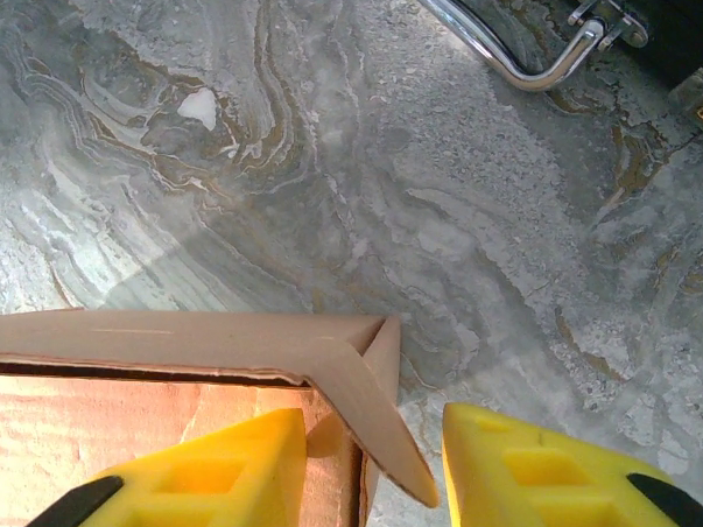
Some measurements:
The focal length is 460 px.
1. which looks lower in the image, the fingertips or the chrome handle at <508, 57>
the fingertips
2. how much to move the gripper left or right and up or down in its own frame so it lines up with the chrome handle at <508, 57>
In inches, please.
right by 2.3 in and up by 2.6 in
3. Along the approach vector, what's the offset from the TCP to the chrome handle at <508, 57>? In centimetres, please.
approx. 13.9 cm
